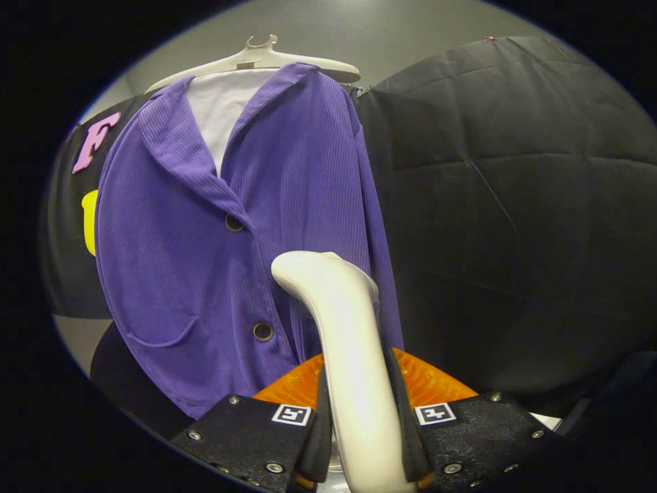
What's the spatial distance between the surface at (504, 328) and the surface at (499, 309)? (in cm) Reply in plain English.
The direct distance between the surface at (504, 328) and the surface at (499, 309) works out to 6.4 cm.
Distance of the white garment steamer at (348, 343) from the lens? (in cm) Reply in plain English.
The white garment steamer at (348, 343) has a depth from the camera of 10.9 cm.
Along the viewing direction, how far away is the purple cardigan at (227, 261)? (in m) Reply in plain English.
From where the picture was taken, the purple cardigan at (227, 261) is about 0.195 m away.
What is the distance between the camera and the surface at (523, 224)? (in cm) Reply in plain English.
From where the picture was taken, the surface at (523, 224) is about 37.1 cm away.
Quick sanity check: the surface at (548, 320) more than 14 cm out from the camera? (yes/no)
yes
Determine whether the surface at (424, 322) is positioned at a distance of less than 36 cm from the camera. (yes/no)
no
